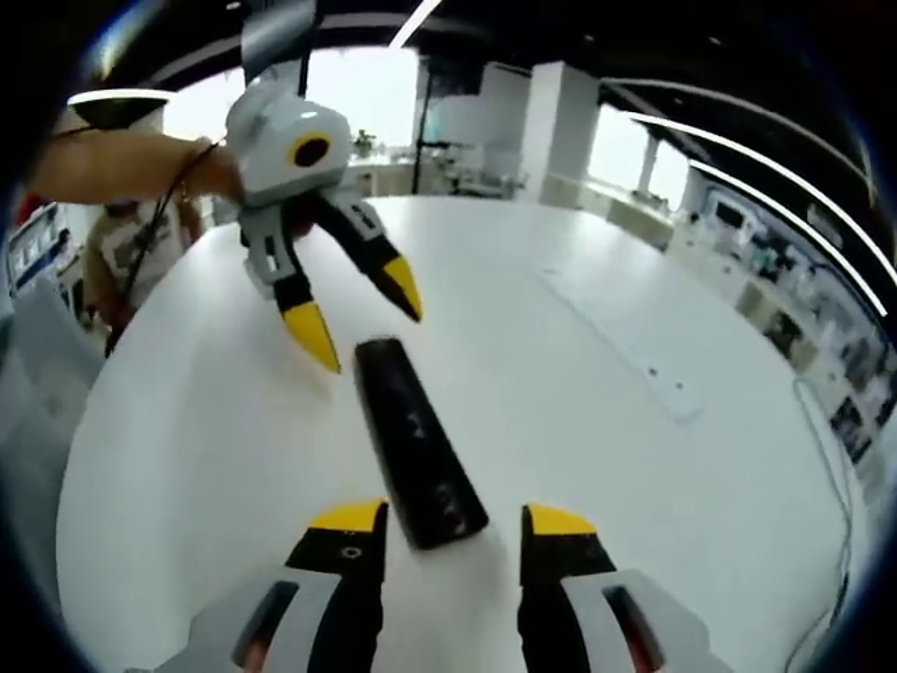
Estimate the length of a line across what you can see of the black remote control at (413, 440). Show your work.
Actual size ≈ 4.0 cm
Edge pixels: (379, 458), (441, 427)
Apparent size = √((441 - 379)² + (458 - 427)²) = 69 px
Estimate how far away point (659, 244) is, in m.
2.139
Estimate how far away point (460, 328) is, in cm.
26.7
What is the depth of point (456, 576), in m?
0.119
